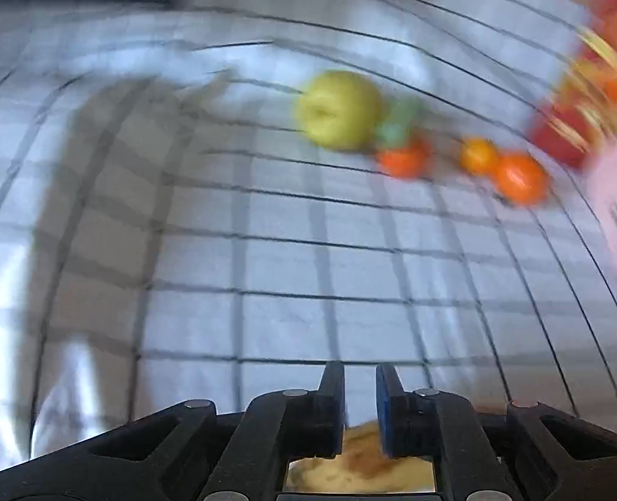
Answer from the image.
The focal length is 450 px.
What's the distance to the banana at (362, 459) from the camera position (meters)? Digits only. 0.124
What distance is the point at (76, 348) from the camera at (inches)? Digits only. 6.9
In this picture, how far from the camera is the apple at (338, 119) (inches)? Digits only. 11.5
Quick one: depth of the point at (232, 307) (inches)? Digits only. 8.6
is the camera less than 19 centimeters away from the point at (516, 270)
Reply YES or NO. NO
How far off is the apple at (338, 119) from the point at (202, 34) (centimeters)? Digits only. 14.6
